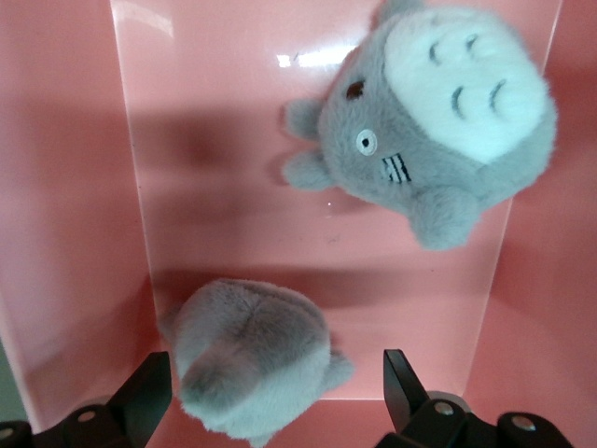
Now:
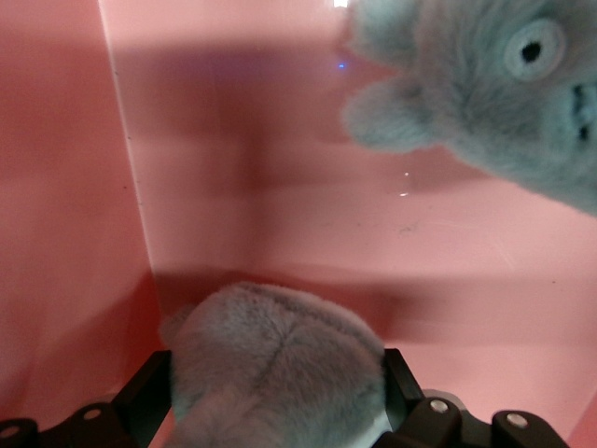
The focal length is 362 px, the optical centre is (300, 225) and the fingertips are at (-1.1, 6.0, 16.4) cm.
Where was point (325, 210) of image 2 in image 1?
[277, 229]
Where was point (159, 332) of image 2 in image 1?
[157, 325]
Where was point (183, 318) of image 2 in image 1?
[175, 311]
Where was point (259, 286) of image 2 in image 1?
[232, 280]
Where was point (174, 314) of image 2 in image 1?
[168, 310]
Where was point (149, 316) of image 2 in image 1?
[148, 313]
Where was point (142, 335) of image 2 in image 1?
[144, 327]
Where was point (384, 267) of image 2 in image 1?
[320, 265]
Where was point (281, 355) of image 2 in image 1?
[252, 320]
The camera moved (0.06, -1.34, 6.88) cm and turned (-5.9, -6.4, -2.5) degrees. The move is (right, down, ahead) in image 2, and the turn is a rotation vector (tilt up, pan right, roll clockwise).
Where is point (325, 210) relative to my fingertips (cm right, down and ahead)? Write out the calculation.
Match in image 1: (277, 229)
Lens distortion: small, but the parallax is too slight for a reliable depth
Depth ≈ 14.6 cm
Right of the camera = (x − centre x) × depth / focal length = (325 − 300) × 14.6 / 362 = 1.0 cm
Down from the camera = (y − centre y) × depth / focal length = (210 − 225) × 14.6 / 362 = -0.6 cm
Offset = (right, down, depth) − fingertips = (1.0, -0.6, 14.6) − (-1.1, 6.0, 16.4) = (2.1, -6.6, -1.8) cm
Is that point where the fingertips would close? no
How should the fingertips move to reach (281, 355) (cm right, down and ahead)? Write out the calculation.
Match in image 1: (252, 320)
Lens distortion: small
With the camera's turn undone = (252, 320) rotated by (5.9, 6.4, 2.5) degrees = (290, 279)
Shift in y = 279 − 355 = -76 px
Pixels from centre = 279 − 225 = 54 px
Depth = (focal length × move down − pixels from centre × move ahead) / shift = (362 × (-1.34) − 54 × 6.88) / (-76) = (-485.08 − 371.52) / (-76) = -856.6 / (-76) = 11.3 cm
Right of the camera = (x − centre x) × depth / focal length = (281 − 300) × 11.3 / 362 = -0.6 cm
Down from the camera = (y − centre y) × depth / focal length = (355 − 225) × 11.3 / 362 = 4.1 cm
Offset = (right, down, depth) − fingertips = (-0.6, 4.1, 11.3) − (-1.1, 6.0, 16.4) = (0.5, -1.9, -5.1) cm
Is that point where the fingertips would close? no
